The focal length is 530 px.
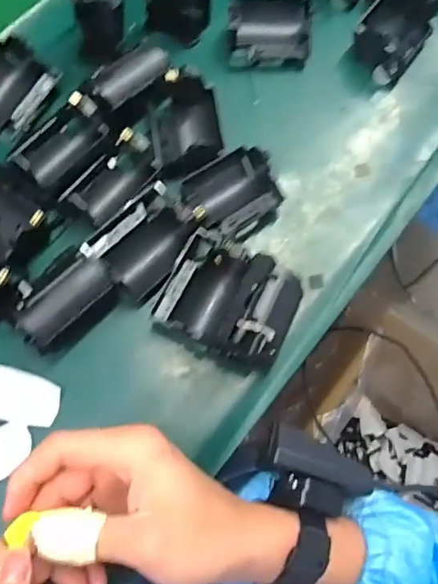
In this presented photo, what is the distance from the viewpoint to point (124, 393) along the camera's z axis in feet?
1.257

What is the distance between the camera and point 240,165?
16.56 inches

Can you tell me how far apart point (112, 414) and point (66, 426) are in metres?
0.032

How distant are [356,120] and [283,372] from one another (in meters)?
0.227

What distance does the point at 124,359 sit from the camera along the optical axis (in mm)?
386

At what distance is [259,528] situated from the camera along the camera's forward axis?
302 mm

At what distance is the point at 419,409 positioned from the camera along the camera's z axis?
3.487ft

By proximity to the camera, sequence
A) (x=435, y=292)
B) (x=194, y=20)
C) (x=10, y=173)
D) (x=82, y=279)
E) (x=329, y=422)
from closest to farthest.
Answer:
1. (x=82, y=279)
2. (x=10, y=173)
3. (x=194, y=20)
4. (x=329, y=422)
5. (x=435, y=292)

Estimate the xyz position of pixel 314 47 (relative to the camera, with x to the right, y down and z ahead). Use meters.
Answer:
(0.085, -0.217, 0.468)

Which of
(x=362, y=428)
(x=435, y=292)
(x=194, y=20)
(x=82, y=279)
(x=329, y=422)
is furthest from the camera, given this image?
(x=435, y=292)

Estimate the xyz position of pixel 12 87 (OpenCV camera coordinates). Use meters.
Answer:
(-0.163, -0.162, 0.422)

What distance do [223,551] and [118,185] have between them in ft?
0.859

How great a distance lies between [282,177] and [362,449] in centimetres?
77.6

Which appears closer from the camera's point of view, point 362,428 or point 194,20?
point 194,20

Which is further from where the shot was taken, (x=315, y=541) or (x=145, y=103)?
(x=145, y=103)

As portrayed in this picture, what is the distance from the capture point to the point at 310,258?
1.333 feet

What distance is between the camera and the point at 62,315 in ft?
1.144

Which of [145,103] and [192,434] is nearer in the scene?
[192,434]

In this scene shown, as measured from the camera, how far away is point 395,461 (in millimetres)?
1047

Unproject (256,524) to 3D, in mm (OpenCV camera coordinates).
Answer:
(22, 131, 303)

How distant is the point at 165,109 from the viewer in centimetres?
43.1

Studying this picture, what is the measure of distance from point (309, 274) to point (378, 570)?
20.0 centimetres

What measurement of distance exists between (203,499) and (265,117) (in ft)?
0.989
